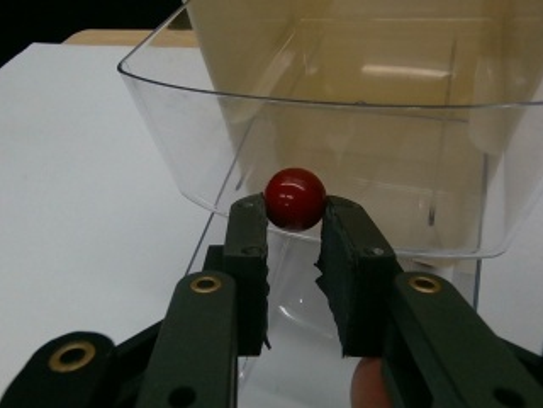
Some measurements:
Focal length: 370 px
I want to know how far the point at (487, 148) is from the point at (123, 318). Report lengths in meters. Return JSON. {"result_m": 0.233}
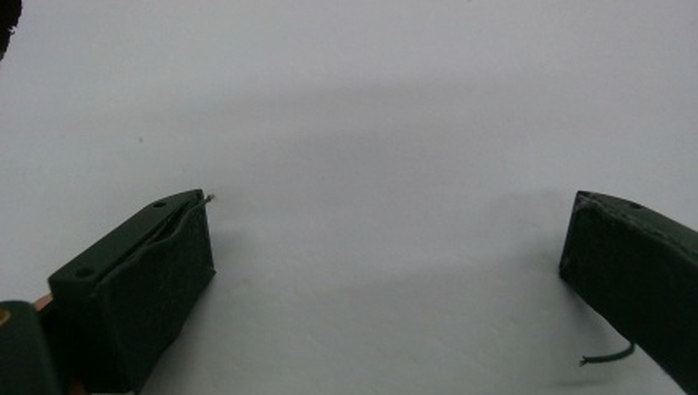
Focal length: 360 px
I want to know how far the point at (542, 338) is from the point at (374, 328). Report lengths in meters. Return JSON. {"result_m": 0.058}
